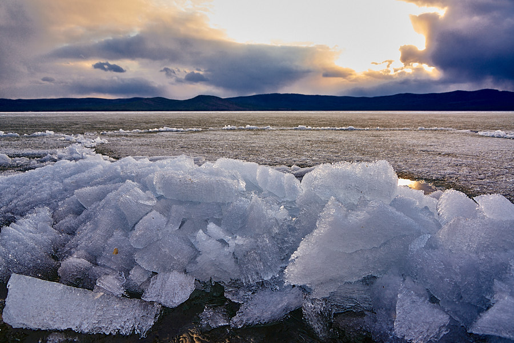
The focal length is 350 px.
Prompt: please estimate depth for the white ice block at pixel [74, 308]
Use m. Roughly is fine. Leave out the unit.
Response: 1.06

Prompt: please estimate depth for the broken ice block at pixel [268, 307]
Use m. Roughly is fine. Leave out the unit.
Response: 1.09

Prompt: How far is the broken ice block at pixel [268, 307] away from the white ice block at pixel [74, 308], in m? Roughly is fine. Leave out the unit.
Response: 0.58

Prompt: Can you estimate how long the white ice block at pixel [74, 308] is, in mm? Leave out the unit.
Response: 452

